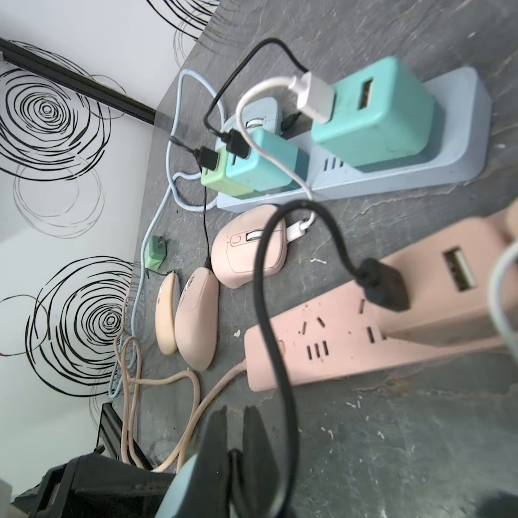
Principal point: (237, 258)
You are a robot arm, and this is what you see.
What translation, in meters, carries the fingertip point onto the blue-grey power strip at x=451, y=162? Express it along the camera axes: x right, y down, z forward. (0.098, -0.091, 0.036)
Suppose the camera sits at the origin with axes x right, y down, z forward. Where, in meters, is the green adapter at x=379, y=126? (0.059, -0.050, 0.118)
